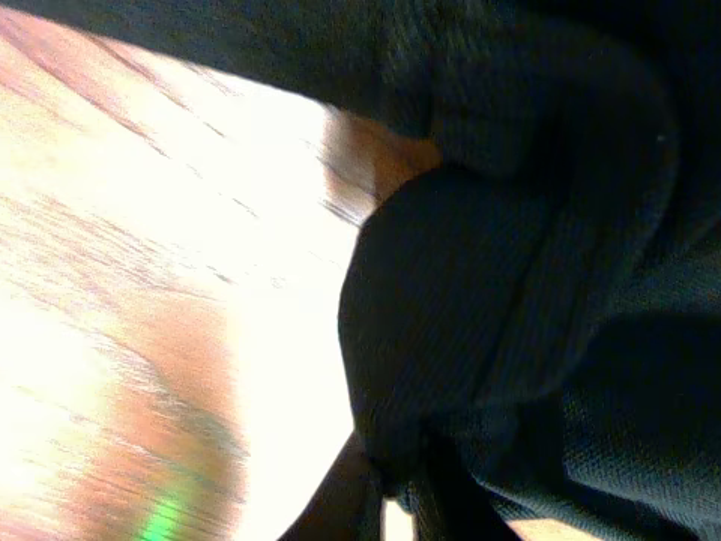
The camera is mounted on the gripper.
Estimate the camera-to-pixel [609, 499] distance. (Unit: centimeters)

10.8 centimetres

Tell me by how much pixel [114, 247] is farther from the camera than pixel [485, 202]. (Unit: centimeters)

2.1 centimetres

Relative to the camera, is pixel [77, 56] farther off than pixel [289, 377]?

no

